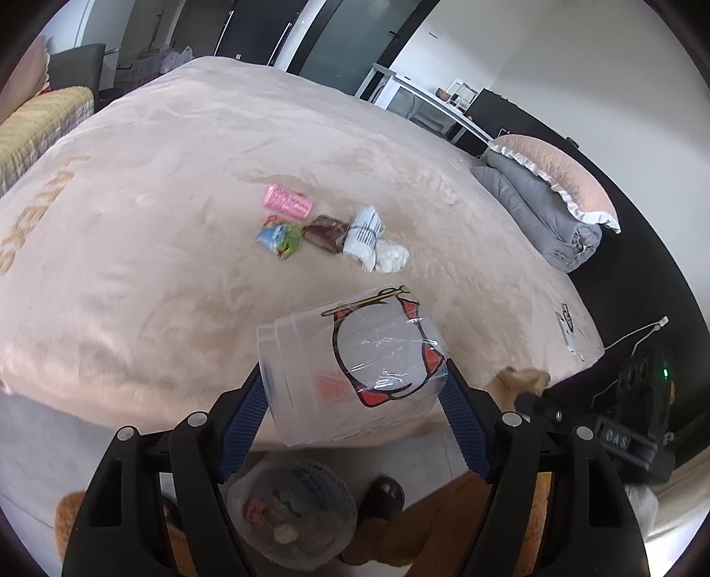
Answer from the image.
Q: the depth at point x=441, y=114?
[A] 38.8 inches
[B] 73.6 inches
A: [B] 73.6 inches
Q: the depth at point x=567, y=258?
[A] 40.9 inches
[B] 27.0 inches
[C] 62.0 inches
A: [A] 40.9 inches
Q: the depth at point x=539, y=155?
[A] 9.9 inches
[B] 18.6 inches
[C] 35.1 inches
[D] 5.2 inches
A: [C] 35.1 inches
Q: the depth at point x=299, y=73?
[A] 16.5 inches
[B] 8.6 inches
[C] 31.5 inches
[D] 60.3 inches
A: [D] 60.3 inches
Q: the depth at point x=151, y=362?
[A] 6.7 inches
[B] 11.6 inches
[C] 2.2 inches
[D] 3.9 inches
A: [A] 6.7 inches
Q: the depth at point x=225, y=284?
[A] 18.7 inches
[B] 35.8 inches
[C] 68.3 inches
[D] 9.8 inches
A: [D] 9.8 inches
